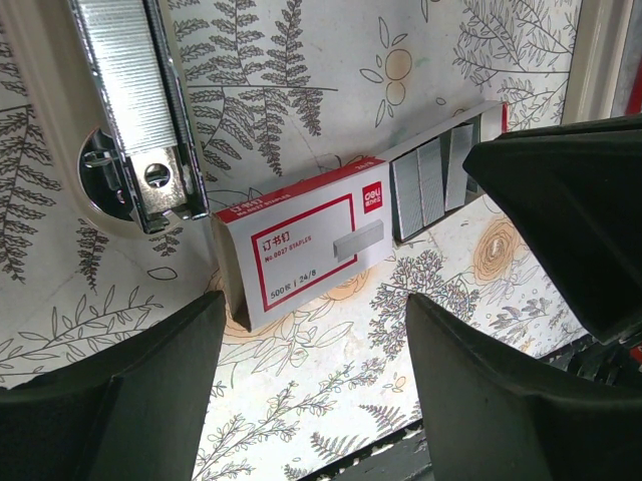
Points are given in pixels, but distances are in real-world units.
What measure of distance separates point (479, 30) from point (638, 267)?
0.358 feet

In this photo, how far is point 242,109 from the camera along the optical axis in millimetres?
131

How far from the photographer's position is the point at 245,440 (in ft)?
0.601

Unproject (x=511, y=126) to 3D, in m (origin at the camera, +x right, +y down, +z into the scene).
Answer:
(0.091, -0.055, 0.206)

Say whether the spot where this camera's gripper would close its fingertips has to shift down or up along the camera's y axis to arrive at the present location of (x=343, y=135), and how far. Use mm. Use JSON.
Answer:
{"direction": "up", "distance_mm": 58}

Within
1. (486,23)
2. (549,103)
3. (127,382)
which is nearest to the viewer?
(127,382)

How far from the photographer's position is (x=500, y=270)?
0.249 metres

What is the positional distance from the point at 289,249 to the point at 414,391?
0.153m

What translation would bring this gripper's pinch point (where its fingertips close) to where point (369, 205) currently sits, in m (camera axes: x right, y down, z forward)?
(0.019, -0.033, 0.006)

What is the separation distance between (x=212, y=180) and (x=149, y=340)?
0.055m

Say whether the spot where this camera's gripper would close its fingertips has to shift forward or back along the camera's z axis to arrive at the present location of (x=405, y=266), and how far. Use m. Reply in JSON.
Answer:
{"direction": "forward", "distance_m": 0.051}

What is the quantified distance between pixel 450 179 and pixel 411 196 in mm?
23

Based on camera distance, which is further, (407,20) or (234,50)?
(407,20)

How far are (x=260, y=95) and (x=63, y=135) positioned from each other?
0.184 ft

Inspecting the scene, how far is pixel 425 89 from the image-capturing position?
0.552 feet

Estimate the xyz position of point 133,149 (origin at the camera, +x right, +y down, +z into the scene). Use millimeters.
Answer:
(-39, -19, 89)

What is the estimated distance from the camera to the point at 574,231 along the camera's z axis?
0.139 metres

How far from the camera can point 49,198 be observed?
0.111 meters

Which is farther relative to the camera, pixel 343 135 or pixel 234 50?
pixel 343 135

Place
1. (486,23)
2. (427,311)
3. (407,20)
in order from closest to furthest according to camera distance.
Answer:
(427,311)
(407,20)
(486,23)

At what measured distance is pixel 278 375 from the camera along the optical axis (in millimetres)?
180

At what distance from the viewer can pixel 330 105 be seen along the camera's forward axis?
0.483ft

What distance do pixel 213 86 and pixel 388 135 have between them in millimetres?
71

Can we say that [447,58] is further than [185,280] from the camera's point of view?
Yes

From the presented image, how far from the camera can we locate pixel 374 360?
21.3 cm

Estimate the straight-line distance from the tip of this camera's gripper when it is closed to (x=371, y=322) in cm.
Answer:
6.1

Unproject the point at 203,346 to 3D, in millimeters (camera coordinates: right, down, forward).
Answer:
(-33, 30, 120)
